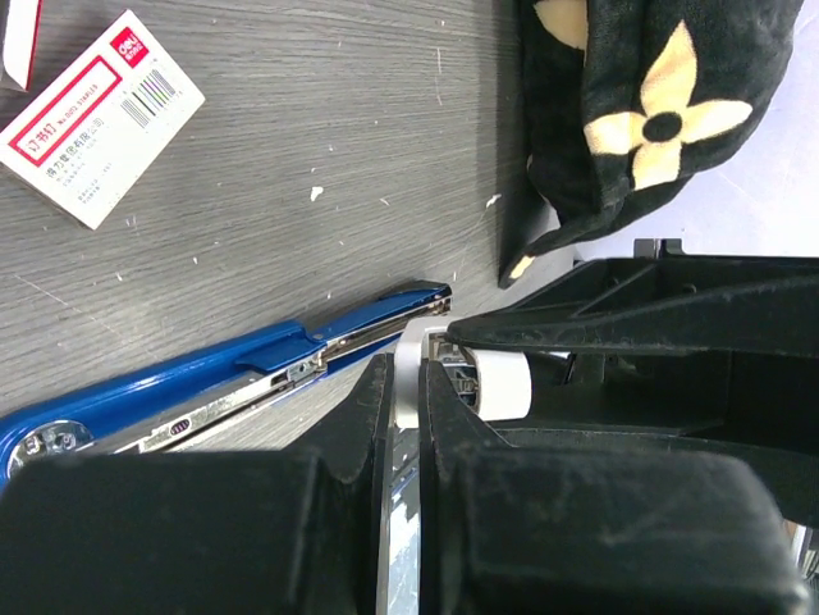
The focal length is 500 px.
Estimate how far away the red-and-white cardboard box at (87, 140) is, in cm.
18.1
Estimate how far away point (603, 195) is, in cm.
41.0
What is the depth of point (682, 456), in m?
0.035
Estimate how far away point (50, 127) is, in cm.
15.9
